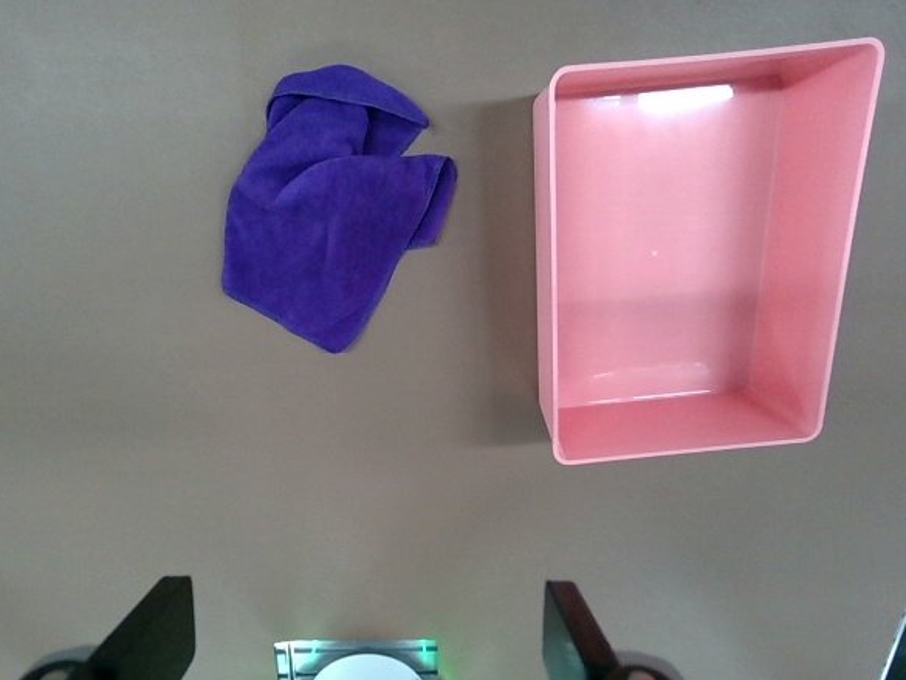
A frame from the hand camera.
approach-axis distance from the fingertips to the cloth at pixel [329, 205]: 38 centimetres.
side shift to align with the cloth: Left 6 centimetres.
the cloth vertical offset from gripper line, gripper frame: Up 16 centimetres.
